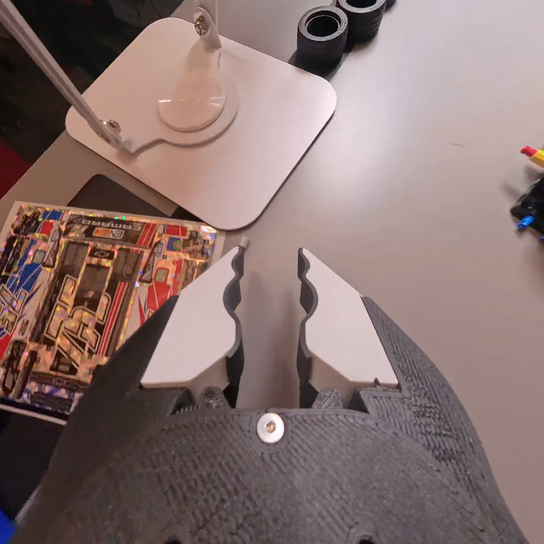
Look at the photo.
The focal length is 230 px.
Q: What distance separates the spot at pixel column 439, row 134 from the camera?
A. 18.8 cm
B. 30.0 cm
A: A
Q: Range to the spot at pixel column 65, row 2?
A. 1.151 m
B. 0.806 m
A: A
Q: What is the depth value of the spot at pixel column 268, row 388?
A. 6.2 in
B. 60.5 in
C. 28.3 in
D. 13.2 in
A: A
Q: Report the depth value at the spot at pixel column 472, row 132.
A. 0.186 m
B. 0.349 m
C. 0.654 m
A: A
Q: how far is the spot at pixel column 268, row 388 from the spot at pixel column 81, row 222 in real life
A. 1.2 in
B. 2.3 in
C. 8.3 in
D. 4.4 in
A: C
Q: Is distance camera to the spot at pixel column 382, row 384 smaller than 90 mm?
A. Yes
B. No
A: A
